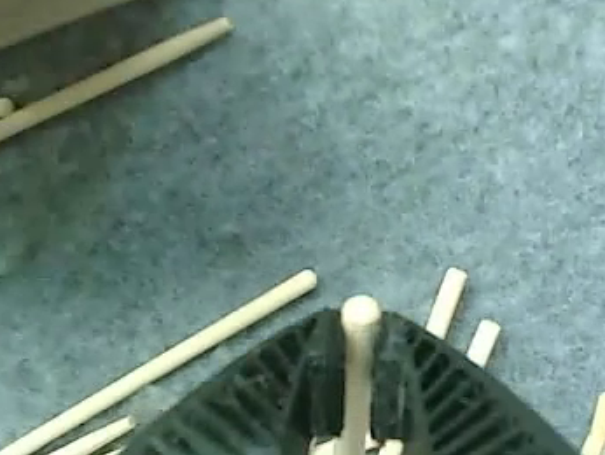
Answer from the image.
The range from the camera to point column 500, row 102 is 20.6 cm.
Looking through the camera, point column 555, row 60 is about 20.1 cm away.
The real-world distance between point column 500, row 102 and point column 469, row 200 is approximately 2.8 cm.
